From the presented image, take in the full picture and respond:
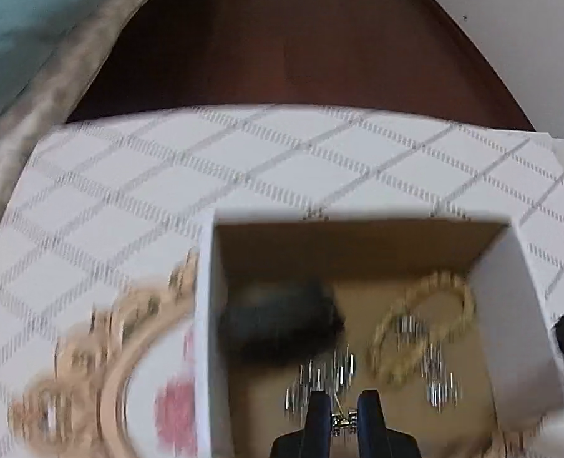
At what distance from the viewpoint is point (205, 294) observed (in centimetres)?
16.6

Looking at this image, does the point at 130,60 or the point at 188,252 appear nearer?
the point at 188,252

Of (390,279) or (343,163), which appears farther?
(343,163)

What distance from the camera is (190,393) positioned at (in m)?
0.207

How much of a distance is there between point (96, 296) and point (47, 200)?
0.117 meters

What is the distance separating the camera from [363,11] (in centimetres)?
151.8

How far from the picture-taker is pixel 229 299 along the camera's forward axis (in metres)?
0.236

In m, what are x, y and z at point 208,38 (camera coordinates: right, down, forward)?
(-0.294, -0.718, 1.297)

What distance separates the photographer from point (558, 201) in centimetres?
30.9

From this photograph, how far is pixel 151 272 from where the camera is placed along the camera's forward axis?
0.827 feet

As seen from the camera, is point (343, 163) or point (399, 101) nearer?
point (343, 163)

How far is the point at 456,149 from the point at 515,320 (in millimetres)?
198

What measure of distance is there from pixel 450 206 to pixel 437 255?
0.273ft

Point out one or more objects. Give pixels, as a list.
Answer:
- tiny silver stud earring (344, 422)

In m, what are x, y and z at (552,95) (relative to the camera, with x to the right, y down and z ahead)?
(0.749, -0.433, 0.865)

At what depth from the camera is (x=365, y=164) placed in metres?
0.314

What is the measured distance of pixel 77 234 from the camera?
0.886ft

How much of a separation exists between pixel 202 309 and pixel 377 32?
1.544 metres
